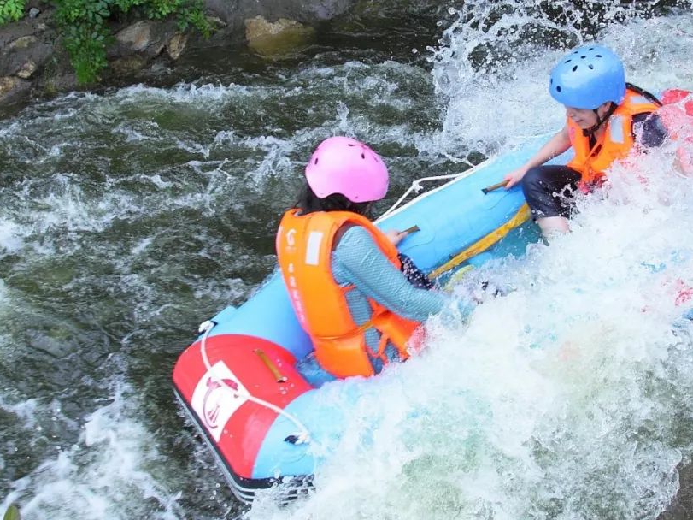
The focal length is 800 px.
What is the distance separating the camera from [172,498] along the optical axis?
388 centimetres

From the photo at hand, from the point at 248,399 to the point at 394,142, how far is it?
3353mm

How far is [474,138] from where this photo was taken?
639 centimetres

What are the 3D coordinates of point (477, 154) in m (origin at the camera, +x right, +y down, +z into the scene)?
(1.03, -0.84, 6.28)

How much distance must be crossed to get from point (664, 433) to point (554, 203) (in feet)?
4.31

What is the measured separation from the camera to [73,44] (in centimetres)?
734

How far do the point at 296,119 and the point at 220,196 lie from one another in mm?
1218

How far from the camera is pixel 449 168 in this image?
610cm

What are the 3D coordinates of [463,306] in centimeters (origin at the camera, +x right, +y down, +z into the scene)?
(55, 22, 375)

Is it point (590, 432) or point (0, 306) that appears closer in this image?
point (590, 432)

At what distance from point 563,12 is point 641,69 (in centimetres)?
194

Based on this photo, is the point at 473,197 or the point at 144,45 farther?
the point at 144,45

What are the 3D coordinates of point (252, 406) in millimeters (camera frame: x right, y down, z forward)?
(-417, 650, 3543)

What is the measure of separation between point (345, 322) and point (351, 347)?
0.50 ft

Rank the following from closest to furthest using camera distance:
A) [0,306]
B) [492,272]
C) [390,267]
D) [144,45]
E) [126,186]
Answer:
[390,267] < [492,272] < [0,306] < [126,186] < [144,45]

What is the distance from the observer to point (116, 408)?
4.39 metres

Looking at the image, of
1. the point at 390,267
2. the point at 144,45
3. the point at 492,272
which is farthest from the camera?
the point at 144,45

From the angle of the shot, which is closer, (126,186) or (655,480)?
(655,480)

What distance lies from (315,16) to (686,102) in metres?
4.71

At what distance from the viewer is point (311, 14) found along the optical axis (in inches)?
326

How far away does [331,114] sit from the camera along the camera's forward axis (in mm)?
6797

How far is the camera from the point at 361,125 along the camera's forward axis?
6597 mm

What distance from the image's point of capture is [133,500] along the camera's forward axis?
3868 mm
